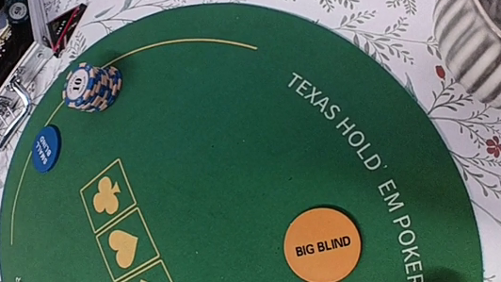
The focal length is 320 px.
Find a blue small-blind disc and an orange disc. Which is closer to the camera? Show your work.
Blue small-blind disc: pixel (46, 145), depth ≈ 27.3 cm
Orange disc: pixel (322, 242), depth ≈ 19.5 cm
Depths: 19.5 < 27.3
Answer: orange disc
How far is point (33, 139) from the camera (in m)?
0.286
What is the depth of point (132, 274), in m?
0.230
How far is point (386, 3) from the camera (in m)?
0.210
